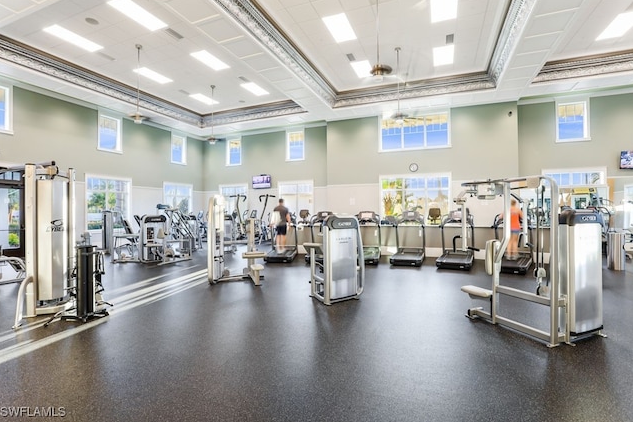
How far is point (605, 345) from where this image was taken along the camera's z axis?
3086 millimetres

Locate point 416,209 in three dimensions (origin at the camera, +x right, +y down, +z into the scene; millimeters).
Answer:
(3189, -46, 10121)

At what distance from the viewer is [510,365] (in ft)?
8.99

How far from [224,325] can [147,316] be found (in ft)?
3.80

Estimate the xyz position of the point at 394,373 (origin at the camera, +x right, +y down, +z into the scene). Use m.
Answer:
(0.65, 1.35, 2.63)

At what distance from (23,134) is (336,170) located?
347 inches

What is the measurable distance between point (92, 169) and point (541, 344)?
1188 centimetres

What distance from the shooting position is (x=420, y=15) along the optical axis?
5.79 metres

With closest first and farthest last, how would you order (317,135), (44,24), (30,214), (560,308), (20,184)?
(560,308) < (30,214) < (44,24) < (20,184) < (317,135)

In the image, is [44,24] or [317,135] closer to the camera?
[44,24]

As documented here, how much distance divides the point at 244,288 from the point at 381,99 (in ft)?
22.1

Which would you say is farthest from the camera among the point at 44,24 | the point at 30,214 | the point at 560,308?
the point at 44,24

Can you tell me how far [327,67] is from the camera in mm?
7983

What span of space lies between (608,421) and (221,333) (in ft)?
10.8

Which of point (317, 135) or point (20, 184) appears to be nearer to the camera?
point (20, 184)

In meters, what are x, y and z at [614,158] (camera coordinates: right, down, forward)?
(8.43, -1.48, 8.96)

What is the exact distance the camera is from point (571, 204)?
29.6 ft

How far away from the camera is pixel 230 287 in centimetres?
568

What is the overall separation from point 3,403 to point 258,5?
594 cm

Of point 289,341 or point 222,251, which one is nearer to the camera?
point 289,341

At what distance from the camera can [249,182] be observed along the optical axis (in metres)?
13.5

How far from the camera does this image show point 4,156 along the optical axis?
8.02 m

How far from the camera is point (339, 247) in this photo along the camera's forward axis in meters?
4.72
